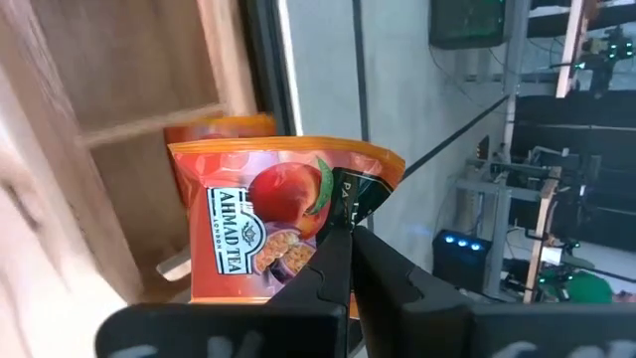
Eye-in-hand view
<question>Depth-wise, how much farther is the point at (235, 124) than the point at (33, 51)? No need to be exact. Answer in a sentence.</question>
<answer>The point at (235, 124) is 5 cm farther back.</answer>
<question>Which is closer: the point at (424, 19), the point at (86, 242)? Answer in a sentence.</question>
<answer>The point at (86, 242) is closer.</answer>
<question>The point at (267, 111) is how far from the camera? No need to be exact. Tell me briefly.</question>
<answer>Somewhere near 24 cm.</answer>
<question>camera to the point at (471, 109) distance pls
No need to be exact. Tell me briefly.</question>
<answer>Close to 327 cm.</answer>
